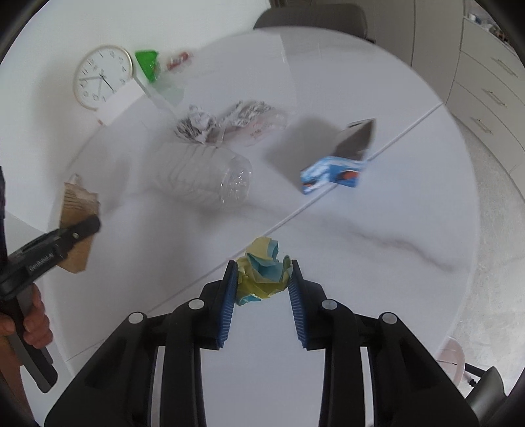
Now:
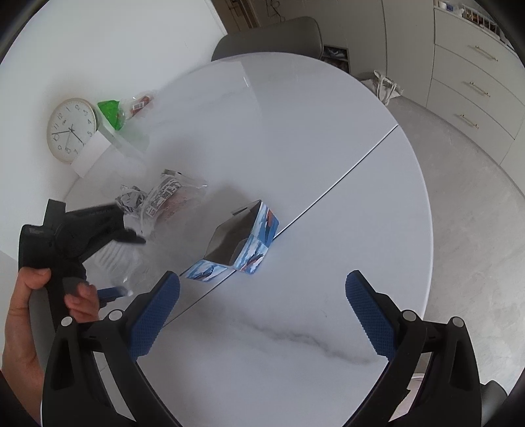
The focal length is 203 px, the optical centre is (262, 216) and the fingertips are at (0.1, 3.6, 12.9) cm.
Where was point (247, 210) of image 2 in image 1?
[362, 124]
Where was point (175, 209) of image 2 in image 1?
[260, 129]
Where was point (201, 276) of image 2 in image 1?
[310, 182]
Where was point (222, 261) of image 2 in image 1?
[350, 159]
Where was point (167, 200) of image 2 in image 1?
[259, 117]
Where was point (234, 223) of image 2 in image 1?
[351, 133]
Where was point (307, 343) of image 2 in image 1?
[409, 250]
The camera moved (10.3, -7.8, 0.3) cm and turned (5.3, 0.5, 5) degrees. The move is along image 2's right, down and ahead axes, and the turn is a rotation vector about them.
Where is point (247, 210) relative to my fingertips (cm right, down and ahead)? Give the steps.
In image 1: (362, 124)
Lens distortion: too large to triangulate
Depth by eye ≈ 17.2 cm
Right of the camera = (x − centre x) × depth / focal length = (247 − 262) × 17.2 / 203 = -1.3 cm
Down from the camera = (y − centre y) × depth / focal length = (210 − 216) × 17.2 / 203 = -0.5 cm
Offset = (right, down, depth) − fingertips = (-1.3, -0.5, 17.2) − (0.1, 3.6, 12.9) = (-1.4, -4.1, 4.3) cm
Between the fingers? no
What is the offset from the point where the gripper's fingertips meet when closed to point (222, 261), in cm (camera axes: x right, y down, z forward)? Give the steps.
In image 1: (350, 159)
Lens distortion: too large to triangulate
Depth by eye ≈ 15.8 cm
Right of the camera = (x − centre x) × depth / focal length = (222 − 262) × 15.8 / 203 = -3.1 cm
Down from the camera = (y − centre y) × depth / focal length = (261 − 216) × 15.8 / 203 = 3.5 cm
Offset = (right, down, depth) − fingertips = (-3.1, 3.5, 15.8) − (0.1, 3.6, 12.9) = (-3.2, -0.1, 2.9) cm
Between the fingers? no
